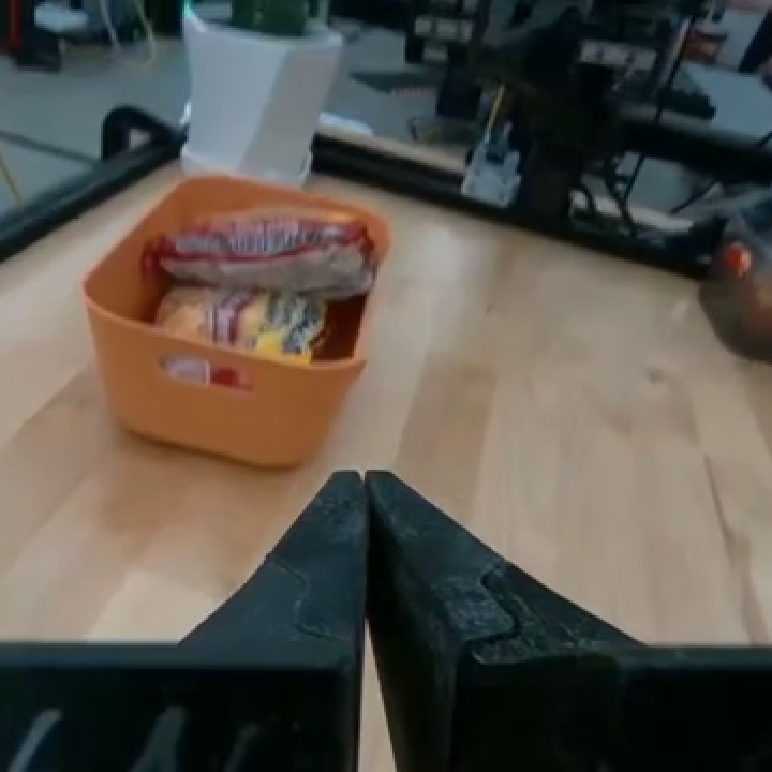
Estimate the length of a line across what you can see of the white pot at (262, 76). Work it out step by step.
Actual span ~ 11.5 cm
Edge pixels: (192, 90), (322, 105)
Span in pixels = sqrt((322 - 192)**2 + (105 - 90)**2) = 131 px
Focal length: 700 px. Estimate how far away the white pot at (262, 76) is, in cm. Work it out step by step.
Distance = focal length * actual span / span in pixels = 700 * 11.5 / 131 = 61.5 cm
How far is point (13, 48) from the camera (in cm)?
384.3
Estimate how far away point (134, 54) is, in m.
4.38
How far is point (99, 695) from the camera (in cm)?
3.4
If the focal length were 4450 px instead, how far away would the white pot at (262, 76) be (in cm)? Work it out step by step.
Distance = focal length * actual span / span in pixels = 4450 * 11.5 / 131 = 390.6 cm
